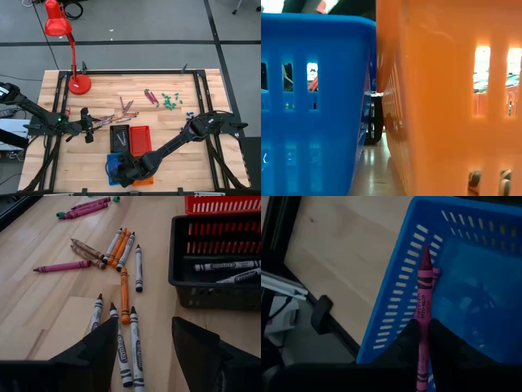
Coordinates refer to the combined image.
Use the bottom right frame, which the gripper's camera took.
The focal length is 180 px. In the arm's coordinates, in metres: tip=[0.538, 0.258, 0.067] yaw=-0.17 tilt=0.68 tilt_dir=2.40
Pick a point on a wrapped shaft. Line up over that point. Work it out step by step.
Wrapped shaft: pixel (421, 320)
Going straight down, the gripper lands at: (459, 314)
Error right in the image ≈ 0.005 m, ignoring height (the point only appears left of the landing spot because of the viewpoint)
Error up in the image ≈ 0.005 m, ignoring height (the point only appears below the landing spot because of the viewpoint)
Image right, in the arm's axes = (cos(yaw), sin(yaw)) = (cos(-0.17), sin(-0.17)) = (0.986, -0.169)
Image up, in the arm's axes = (-sin(yaw), cos(yaw)) = (0.169, 0.986)
Move = error right × image right + error up × image up = 0.005 × (0.986, -0.169) + 0.005 × (0.169, 0.986) = (0.006, 0.004) m
New position = tip + move = (0.538, 0.258) + (0.006, 0.004) = (0.544, 0.262) m
Distance to move = √(0.006² + 0.004²) = 0.007 m
Lined up to begin with (within 0.02 m)? 0.007 < 0.02, so yes
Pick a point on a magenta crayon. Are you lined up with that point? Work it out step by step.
Magenta crayon: pixel (425, 289)
Going straight down, the gripper lands at: (459, 314)
Error right in the image ≈ 0.007 m, ignoring height (the point only appears left of the landing spot because of the viewpoint)
Error up in the image ≈ 0.022 m
Image right, in the arm's axes = (cos(yaw), sin(yaw)) = (cos(-0.17), sin(-0.17)) = (0.986, -0.169)
Image up, in the arm's axes = (-sin(yaw), cos(yaw)) = (0.169, 0.986)
Move = error right × image right + error up × image up = 0.007 × (0.986, -0.169) + 0.022 × (0.169, 0.986) = (0.011, 0.021) m
New position = tip + move = (0.538, 0.258) + (0.011, 0.021) = (0.549, 0.279) m
Distance to move = √(0.011² + 0.021²) = 0.024 m
Lined up (within 0.02 m)? 0.024 ≥ 0.02, so no
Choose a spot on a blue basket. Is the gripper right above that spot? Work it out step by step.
Blue basket: pixel (492, 289)
Going straight down, the gripper lands at: (459, 314)
Error right in the image ≈ 0.028 m
Error up in the image ≈ 0.023 m
Image right, in the arm's axes = (cos(yaw), sin(yaw)) = (cos(-0.17), sin(-0.17)) = (0.986, -0.169)
Image up, in the arm's axes = (-sin(yaw), cos(yaw)) = (0.169, 0.986)
Move = error right × image right + error up × image up = 0.028 × (0.986, -0.169) + 0.023 × (0.169, 0.986) = (0.031, 0.018) m
New position = tip + move = (0.538, 0.258) + (0.031, 0.018) = (0.569, 0.276) m
Distance to move = √(0.031² + 0.018²) = 0.036 m
Lined up (within 0.02 m)? 0.036 ≥ 0.02, so no
